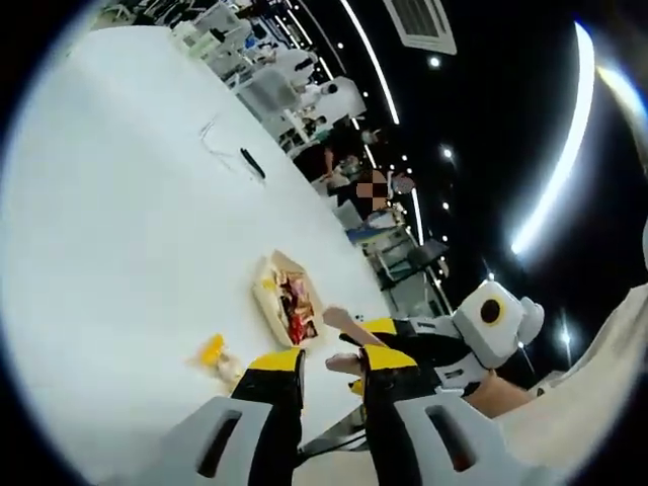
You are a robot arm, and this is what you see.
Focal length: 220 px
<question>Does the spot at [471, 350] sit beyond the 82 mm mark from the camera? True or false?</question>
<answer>true</answer>
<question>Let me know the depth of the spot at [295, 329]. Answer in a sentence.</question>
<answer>The camera's distance to the spot at [295, 329] comes out to 365 mm.</answer>
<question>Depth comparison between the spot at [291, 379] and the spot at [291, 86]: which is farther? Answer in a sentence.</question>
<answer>Ranking the spot at [291, 379] and the spot at [291, 86] by depth, the farther comes out as the spot at [291, 86].</answer>
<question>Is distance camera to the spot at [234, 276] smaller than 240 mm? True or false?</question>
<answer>false</answer>
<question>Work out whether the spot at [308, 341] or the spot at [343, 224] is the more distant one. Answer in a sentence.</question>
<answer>Comparing how far the spot at [308, 341] and the spot at [343, 224] are from the camera, the farther is the spot at [343, 224].</answer>
